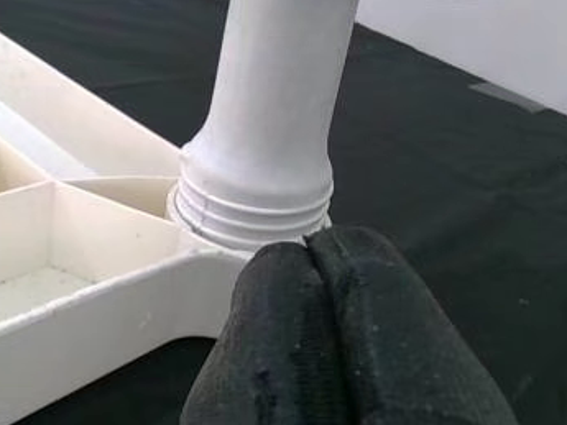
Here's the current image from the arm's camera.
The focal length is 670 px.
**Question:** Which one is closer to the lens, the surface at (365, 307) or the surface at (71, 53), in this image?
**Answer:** It's the surface at (365, 307).

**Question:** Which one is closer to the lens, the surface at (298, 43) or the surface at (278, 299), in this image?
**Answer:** It's the surface at (278, 299).

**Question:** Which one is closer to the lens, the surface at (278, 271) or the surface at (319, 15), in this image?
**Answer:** It's the surface at (278, 271).

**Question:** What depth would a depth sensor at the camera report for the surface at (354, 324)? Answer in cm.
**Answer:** 7.0 centimetres from the camera.

